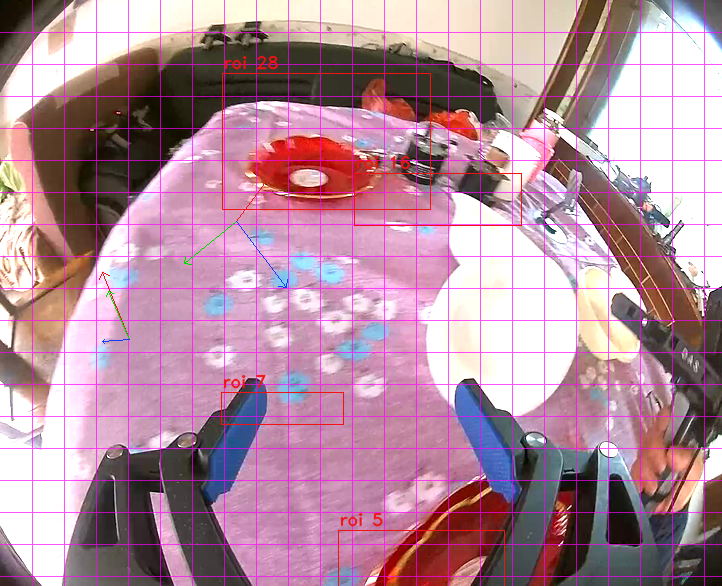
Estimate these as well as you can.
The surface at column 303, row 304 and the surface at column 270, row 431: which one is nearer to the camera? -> The surface at column 270, row 431.
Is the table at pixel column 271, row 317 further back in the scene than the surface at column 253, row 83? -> Nope.
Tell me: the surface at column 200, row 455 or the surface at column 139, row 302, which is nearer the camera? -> The surface at column 200, row 455.
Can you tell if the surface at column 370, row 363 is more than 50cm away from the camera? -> Nope.
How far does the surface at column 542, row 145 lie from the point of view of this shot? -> 44.9cm.
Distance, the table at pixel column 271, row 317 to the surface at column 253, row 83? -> 135.3cm.
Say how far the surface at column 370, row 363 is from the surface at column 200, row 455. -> 15.9cm.
